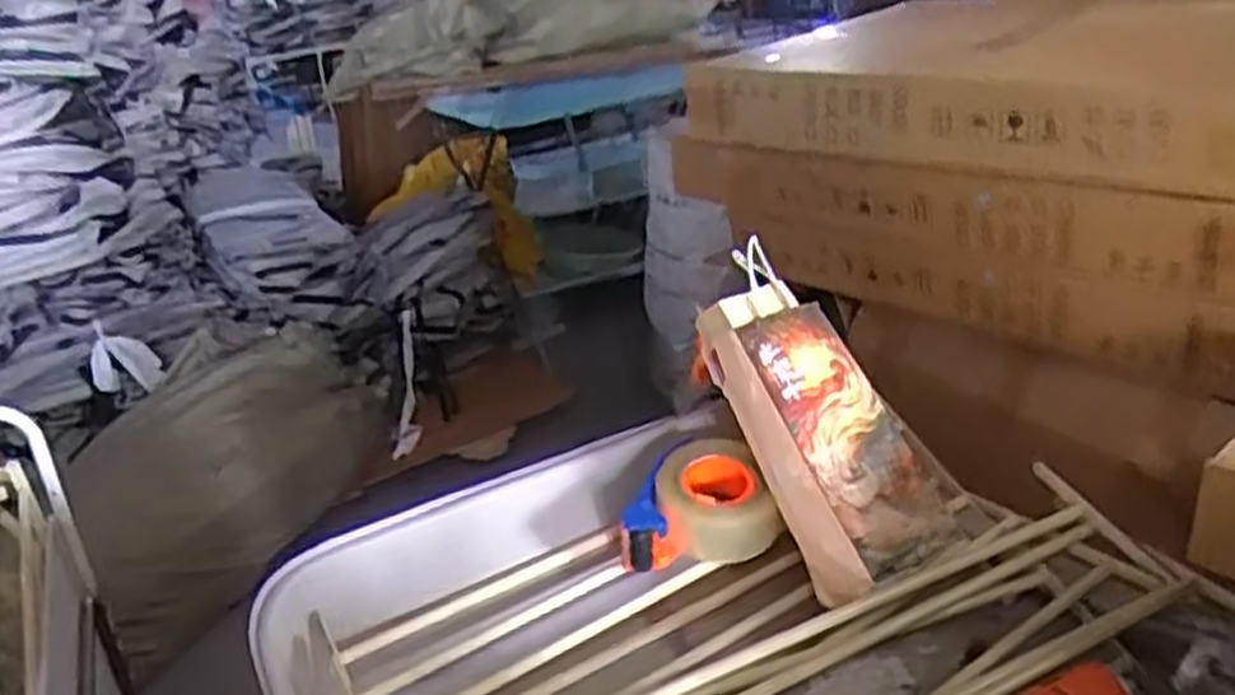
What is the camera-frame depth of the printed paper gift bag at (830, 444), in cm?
101.8
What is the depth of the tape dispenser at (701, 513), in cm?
104.5
